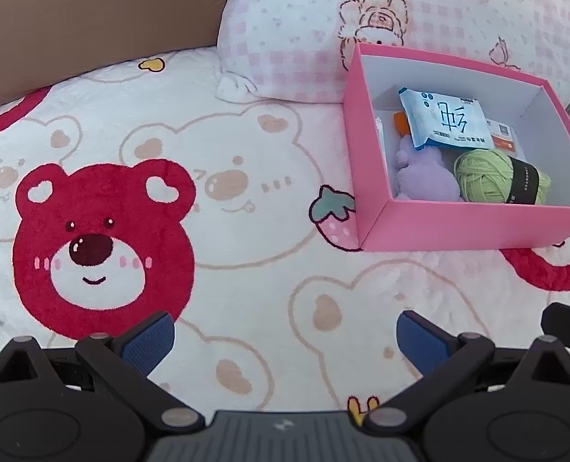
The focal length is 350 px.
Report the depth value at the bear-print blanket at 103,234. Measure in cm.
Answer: 34.6cm
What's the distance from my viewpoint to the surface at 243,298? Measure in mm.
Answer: 332mm
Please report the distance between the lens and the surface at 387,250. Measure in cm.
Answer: 35.5cm
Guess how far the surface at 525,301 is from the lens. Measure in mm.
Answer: 338mm
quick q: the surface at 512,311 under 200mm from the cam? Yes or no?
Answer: no
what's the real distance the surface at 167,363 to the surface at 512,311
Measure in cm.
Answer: 36.8cm
